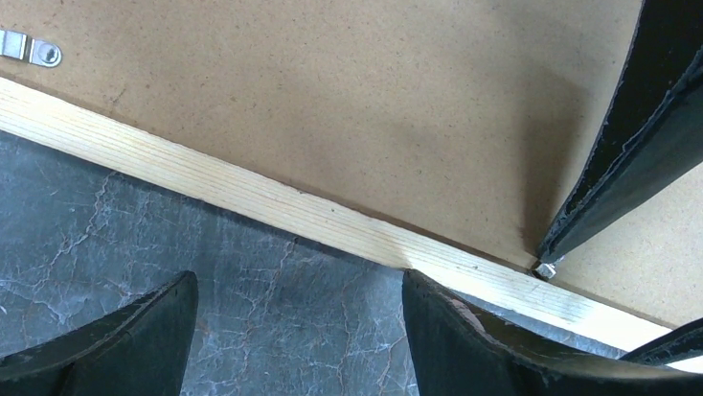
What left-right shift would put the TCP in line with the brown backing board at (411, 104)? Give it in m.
Just about 0.041 metres right.
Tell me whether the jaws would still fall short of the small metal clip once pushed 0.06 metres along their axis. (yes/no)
no
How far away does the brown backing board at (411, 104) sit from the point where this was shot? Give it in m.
It's about 0.150 metres away.
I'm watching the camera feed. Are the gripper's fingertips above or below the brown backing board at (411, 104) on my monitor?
In the image, the gripper's fingertips are below the brown backing board at (411, 104).
